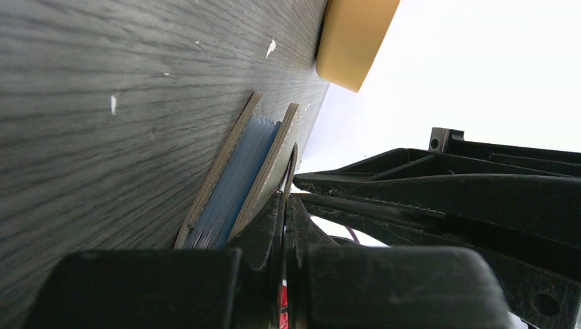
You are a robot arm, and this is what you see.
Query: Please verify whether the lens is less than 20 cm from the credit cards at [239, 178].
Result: Yes.
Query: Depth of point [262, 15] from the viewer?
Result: 9.6 cm.
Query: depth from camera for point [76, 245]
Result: 5.1 cm.
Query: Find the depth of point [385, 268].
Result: 3.3 cm.
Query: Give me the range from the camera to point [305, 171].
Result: 70.4 cm.
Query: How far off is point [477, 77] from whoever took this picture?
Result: 58.1 cm.
